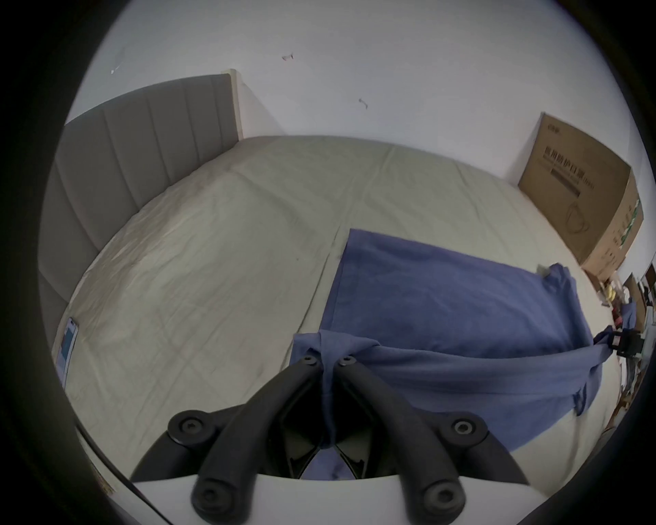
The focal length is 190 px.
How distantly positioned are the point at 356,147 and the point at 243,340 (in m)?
0.694

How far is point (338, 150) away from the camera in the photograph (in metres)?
0.573

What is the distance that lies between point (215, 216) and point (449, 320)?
0.402 meters

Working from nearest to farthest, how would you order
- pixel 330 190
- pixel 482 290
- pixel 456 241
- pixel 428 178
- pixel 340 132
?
pixel 482 290 < pixel 456 241 < pixel 330 190 < pixel 428 178 < pixel 340 132

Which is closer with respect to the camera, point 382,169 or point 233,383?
point 233,383

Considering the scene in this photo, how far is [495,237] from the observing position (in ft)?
1.008

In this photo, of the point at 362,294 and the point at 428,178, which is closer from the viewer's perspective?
the point at 362,294

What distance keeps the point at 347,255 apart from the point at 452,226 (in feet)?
0.738

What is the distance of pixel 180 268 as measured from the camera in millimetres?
233

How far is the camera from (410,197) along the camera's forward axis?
37.4cm

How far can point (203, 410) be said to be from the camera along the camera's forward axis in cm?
12.2

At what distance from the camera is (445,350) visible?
16.3 centimetres

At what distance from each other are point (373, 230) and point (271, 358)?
0.229m

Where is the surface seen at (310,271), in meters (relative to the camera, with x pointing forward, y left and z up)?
(0.237, 0.022, -0.010)

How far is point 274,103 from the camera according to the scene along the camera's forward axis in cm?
66.4

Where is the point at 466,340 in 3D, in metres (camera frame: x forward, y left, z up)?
(0.167, -0.152, -0.085)

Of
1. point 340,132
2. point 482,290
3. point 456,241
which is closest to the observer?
point 482,290

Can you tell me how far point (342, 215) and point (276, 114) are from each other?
0.770 m

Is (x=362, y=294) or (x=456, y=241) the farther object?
(x=456, y=241)

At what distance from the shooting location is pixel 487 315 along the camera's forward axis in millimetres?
187

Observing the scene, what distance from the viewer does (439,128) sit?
628mm

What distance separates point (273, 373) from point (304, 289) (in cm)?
9.8

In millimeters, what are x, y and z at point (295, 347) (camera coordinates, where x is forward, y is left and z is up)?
(170, 31, -79)
